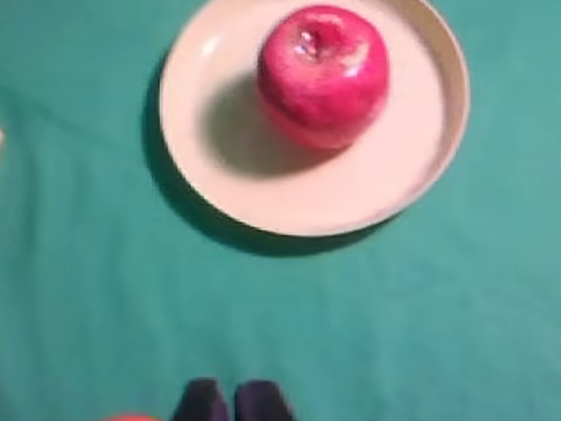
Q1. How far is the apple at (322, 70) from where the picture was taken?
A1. 0.438 m

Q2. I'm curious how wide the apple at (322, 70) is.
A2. 0.073 m

